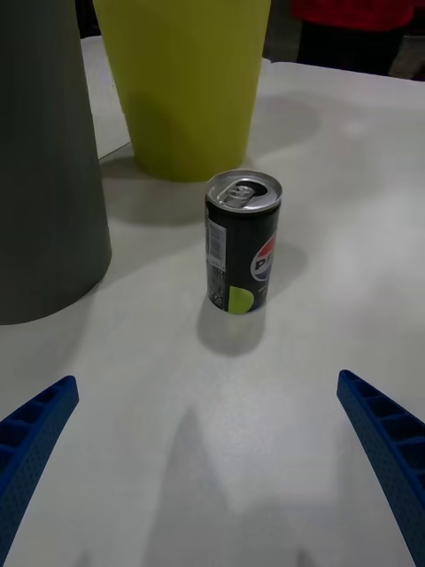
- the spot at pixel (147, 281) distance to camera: 13 inches.
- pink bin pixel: Can't see any pink bin.
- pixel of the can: (242, 242)
